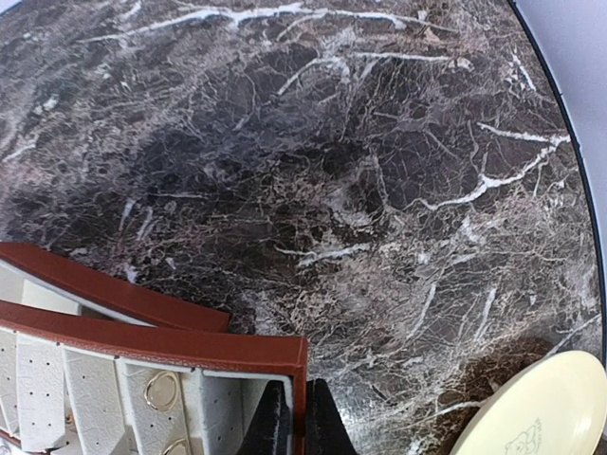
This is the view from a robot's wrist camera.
Of the spot at pixel 15,246 and the spot at pixel 143,378, the shallower in depth is the spot at pixel 143,378.
The estimated depth of the spot at pixel 152,155 from the camera is 206 mm.
From the viewpoint of this photo, the spot at pixel 229,304 is 201 mm away.
The distance between the lens and the spot at pixel 236,128 is 210 mm.
